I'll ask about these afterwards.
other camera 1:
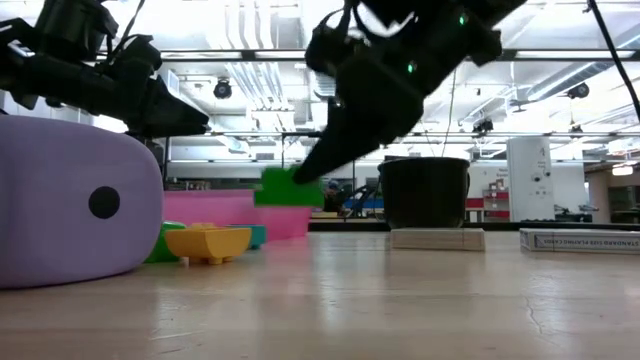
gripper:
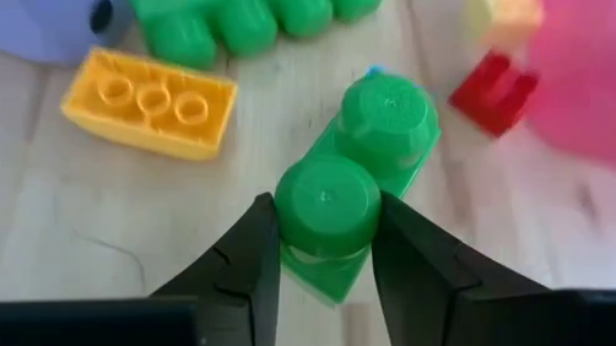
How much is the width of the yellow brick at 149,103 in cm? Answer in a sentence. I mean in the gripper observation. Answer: I'd estimate 3.7 centimetres.
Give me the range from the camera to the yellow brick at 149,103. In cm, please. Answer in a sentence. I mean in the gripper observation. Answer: It's roughly 16.4 centimetres from the lens.
